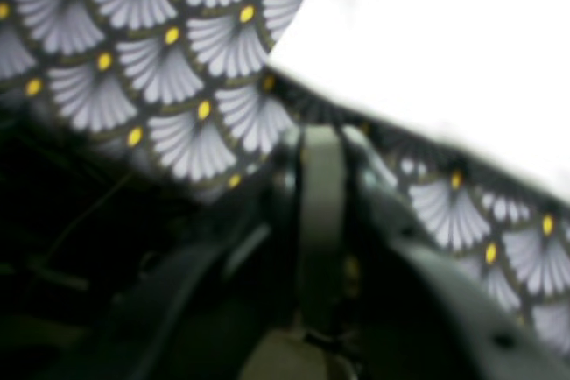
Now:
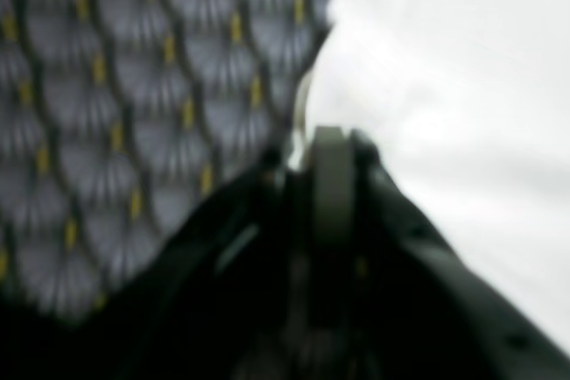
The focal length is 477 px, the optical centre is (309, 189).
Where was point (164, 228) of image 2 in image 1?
[200, 65]
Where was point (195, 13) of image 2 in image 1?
out of view
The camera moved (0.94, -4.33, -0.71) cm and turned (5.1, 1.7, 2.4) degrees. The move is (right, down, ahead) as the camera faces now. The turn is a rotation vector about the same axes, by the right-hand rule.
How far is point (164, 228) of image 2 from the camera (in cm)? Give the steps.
Same point in image 1: (200, 65)
Lens distortion: small
Without the rotation = (200, 65) rotated by (-5.1, -1.7, -2.4) degrees = (183, 114)
Shift in y = 114 - 228 = -114 px
Pixels from centre = 114 - 189 = -75 px
Depth = (focal length * move down - pixels from centre * move ahead) / shift = (477 * (-4.33) - (-75) * (-0.71)) / (-114) = (-2065.41 - 53.25) / (-114) = -2118.66 / (-114) = 18.6 cm
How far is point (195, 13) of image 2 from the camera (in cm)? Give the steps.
Same point in image 1: out of view, so can't triangulate
Depth ~ 19.9 cm
